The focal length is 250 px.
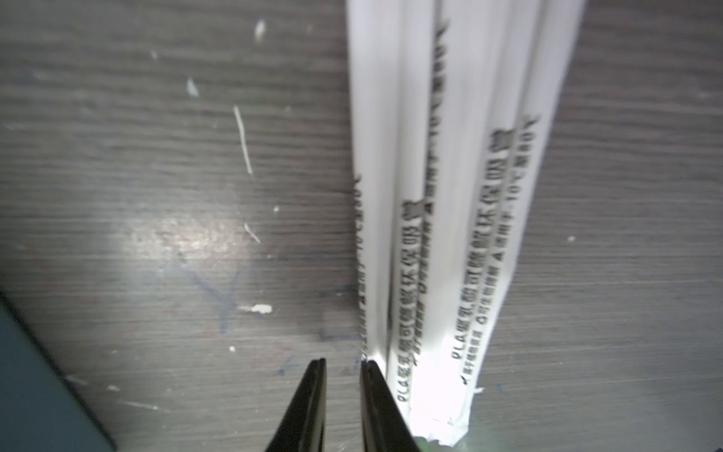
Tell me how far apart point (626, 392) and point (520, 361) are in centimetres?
8.8

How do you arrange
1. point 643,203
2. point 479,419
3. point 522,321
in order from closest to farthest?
point 643,203
point 522,321
point 479,419

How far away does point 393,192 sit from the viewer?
0.245 feet

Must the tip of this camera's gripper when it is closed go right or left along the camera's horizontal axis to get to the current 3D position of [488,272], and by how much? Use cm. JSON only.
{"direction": "right", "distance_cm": 5.0}

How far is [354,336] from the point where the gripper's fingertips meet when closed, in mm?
12

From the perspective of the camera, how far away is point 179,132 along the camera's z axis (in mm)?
65

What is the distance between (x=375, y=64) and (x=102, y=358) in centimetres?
13.3

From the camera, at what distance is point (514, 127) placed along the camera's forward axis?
0.236 ft

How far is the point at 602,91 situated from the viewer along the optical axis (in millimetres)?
73

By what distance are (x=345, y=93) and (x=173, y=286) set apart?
0.079 metres

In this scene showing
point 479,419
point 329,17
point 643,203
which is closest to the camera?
point 329,17

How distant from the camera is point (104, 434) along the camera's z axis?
0.112 m

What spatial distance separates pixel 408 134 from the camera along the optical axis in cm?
6.8

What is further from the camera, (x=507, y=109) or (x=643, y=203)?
(x=643, y=203)

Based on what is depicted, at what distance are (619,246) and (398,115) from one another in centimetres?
10.5

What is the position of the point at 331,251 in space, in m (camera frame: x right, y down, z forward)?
(-0.007, 0.008, 0.086)

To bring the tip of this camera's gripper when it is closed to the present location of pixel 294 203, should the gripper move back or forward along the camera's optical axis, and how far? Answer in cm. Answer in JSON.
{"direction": "back", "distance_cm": 1.8}

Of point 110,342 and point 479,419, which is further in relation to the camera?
point 479,419

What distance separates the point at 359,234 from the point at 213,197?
0.145 feet

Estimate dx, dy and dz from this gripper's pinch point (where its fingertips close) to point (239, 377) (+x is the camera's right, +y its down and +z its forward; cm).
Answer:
(-4.8, 0.9, 1.2)

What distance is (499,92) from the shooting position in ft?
0.219

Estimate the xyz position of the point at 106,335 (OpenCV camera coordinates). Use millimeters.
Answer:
(-88, 36, 90)

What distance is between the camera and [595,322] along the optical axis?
0.388ft

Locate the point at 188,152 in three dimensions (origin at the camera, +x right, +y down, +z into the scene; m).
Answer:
(-0.044, -0.019, 0.068)

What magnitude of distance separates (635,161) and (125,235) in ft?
0.537

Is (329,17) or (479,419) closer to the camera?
(329,17)

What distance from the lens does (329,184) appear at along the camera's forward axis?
76 millimetres
